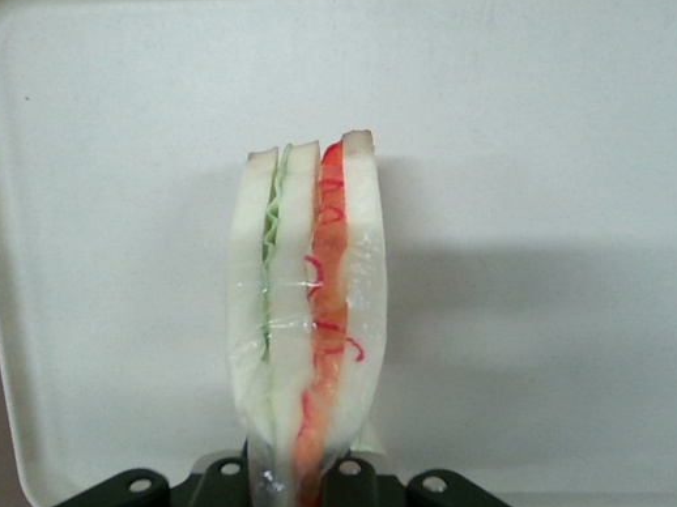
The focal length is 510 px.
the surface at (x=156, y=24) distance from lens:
224 millimeters
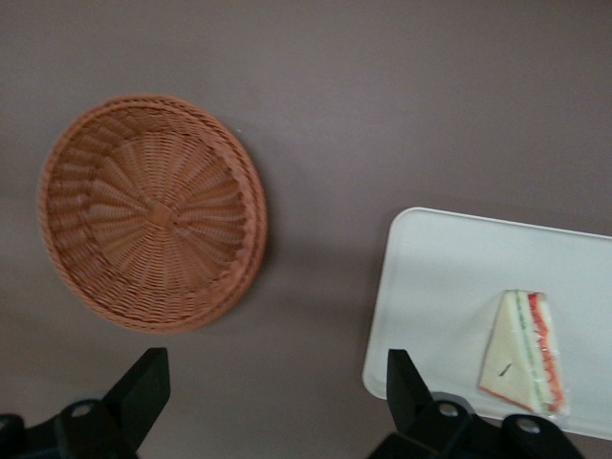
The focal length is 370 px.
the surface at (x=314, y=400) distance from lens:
525 millimeters
